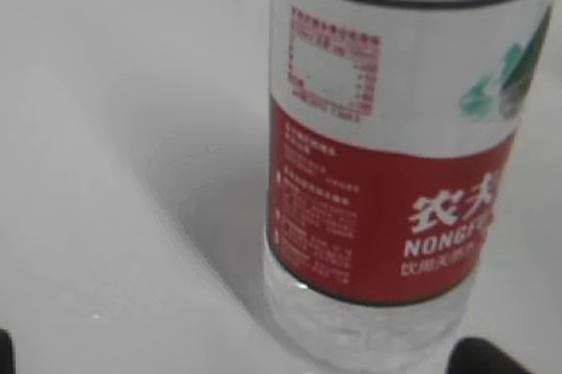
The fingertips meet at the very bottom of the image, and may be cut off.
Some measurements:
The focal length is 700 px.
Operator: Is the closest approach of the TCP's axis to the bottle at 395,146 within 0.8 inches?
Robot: No
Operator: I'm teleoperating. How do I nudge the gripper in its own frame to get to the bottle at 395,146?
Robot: Right 1.3 inches, then up 1.0 inches, then forward 1.6 inches
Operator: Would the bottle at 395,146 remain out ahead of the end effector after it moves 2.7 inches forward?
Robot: No
